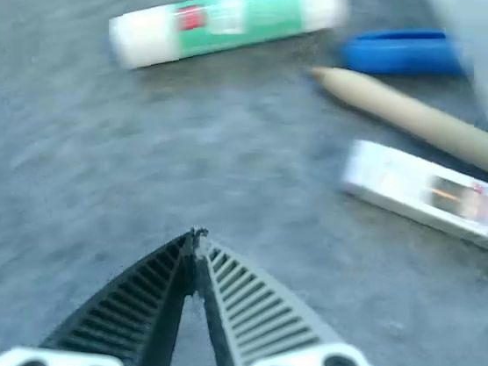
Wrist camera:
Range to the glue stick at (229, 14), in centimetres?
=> Looks like 15.2cm.
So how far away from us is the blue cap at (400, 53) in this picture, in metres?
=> 0.148m, roughly.
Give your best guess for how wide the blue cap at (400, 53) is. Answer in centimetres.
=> My estimate is 1.6cm.
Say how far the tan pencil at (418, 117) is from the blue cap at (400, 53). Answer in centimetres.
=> It comes to 2.5cm.
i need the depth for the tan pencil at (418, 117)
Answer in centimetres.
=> 14.3cm from the camera.
